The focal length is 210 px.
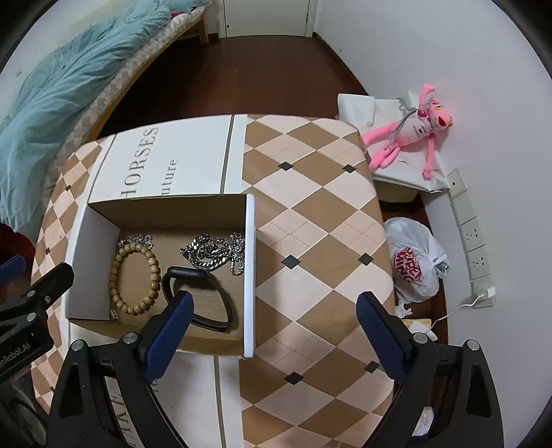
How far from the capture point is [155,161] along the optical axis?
0.837ft

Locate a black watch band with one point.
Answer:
[204, 300]

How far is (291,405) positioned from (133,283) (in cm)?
21.2

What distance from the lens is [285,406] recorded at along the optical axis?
16.2 centimetres

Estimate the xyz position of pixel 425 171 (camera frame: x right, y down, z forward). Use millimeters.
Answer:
(504, -210, 557)

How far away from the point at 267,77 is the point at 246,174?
1195 mm

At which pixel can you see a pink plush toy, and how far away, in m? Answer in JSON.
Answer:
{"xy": [411, 134], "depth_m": 0.544}

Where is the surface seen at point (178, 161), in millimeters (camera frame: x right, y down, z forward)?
(-128, -99, 255)

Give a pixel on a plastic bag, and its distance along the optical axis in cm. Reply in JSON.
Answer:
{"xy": [414, 262], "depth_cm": 47.7}

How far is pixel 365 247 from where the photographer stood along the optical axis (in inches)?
8.78

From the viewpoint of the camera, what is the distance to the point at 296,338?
0.618 feet

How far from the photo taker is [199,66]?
1116 millimetres

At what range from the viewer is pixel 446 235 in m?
0.56

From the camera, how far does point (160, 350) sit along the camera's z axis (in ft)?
0.22

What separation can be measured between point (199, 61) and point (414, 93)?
58.45 inches

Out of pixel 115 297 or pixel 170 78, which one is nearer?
pixel 115 297

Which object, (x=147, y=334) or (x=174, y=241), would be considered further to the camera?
(x=174, y=241)

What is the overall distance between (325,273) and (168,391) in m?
0.21

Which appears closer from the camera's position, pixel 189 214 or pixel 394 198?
pixel 189 214

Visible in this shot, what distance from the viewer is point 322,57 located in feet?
4.04

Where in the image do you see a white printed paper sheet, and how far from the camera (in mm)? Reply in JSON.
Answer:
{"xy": [166, 162], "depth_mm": 255}

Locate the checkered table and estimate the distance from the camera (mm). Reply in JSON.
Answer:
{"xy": [311, 214], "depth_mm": 235}

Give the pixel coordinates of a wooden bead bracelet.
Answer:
(135, 277)
